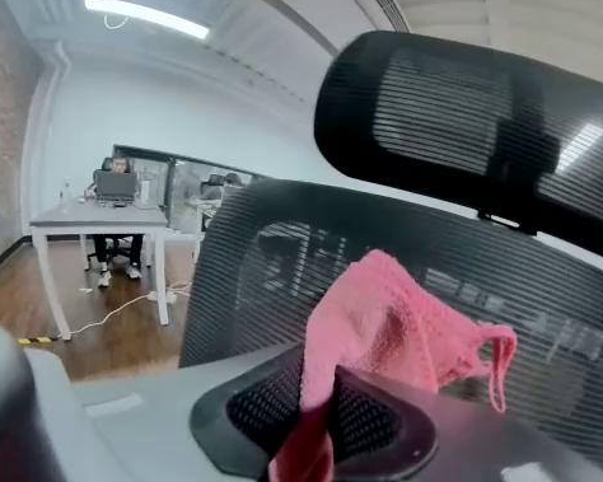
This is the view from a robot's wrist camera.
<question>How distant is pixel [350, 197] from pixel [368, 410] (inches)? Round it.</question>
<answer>roughly 5 inches</answer>
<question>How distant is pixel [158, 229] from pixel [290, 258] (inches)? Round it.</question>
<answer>roughly 46 inches</answer>
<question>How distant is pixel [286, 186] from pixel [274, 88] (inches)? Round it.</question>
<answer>roughly 137 inches</answer>
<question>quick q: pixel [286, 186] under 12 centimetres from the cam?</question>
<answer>no</answer>
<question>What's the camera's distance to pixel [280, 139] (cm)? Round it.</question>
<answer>roughly 350 centimetres</answer>
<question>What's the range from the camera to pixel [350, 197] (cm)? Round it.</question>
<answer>roughly 15 centimetres</answer>
